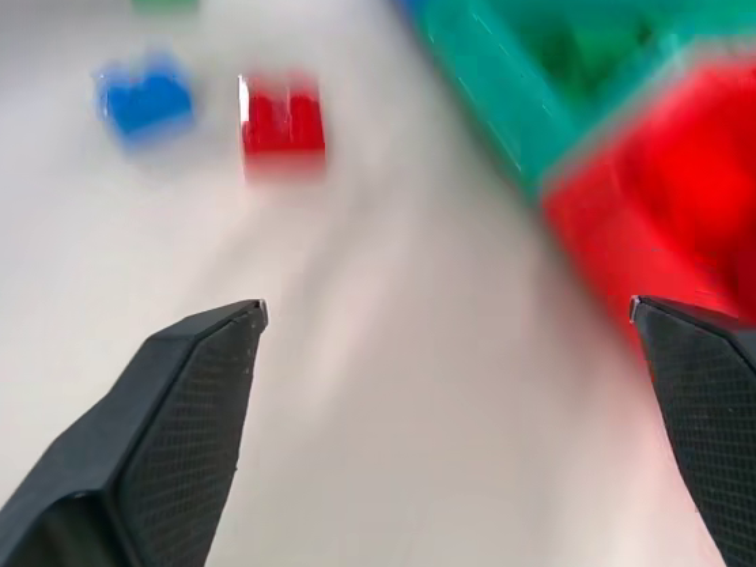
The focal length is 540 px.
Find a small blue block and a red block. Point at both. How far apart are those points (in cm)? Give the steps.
Small blue block: pixel (144, 104), depth ≈ 20.7 cm
Red block: pixel (280, 113), depth ≈ 22.4 cm
Difference across the image ≈ 4.9 cm
Depth difference = 22.4 − 20.7 = 1.7 cm
Straight-line distance = √(difference across the image² + depth difference²) = √(4.9² + 1.7²) = 5.2 cm
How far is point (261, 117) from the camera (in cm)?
22.1
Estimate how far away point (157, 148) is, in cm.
22.9
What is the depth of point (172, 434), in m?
0.065
